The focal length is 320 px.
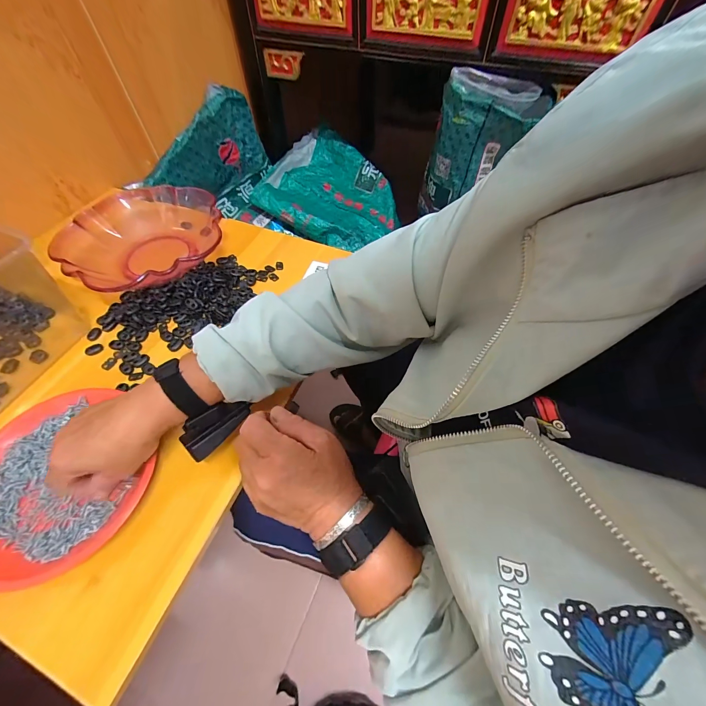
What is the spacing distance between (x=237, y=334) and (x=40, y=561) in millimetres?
281

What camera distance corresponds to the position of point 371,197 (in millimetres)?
1033

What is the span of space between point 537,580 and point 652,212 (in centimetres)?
17.7

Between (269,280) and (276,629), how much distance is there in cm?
71.7

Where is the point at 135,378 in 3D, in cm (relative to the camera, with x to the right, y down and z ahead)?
(-29.0, 3.4, 42.1)

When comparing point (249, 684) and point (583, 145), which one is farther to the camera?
point (249, 684)

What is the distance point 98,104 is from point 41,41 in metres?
0.113

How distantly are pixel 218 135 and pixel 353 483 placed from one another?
0.946 metres

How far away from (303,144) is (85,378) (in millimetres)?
952

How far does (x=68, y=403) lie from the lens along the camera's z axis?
380 millimetres

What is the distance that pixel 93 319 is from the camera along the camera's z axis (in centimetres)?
47.0

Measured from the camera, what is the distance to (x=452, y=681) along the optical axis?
0.673ft

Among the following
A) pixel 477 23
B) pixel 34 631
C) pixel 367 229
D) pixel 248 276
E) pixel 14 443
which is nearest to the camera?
pixel 34 631

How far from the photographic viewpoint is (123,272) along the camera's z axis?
521 millimetres

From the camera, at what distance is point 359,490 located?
0.268 meters

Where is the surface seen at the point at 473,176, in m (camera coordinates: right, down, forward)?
(0.297, -0.436, 0.781)

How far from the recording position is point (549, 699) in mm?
123

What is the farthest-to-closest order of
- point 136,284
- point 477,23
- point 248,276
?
1. point 477,23
2. point 248,276
3. point 136,284

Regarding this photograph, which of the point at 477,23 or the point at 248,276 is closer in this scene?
the point at 248,276

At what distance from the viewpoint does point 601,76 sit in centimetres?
15.4

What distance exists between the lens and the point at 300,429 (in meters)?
0.272

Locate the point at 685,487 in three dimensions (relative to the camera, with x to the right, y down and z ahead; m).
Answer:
(0.132, 0.053, 0.125)

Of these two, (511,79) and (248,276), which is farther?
(511,79)
